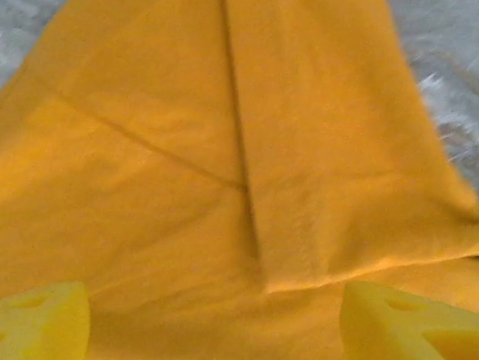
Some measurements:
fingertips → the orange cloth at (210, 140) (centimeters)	7.4
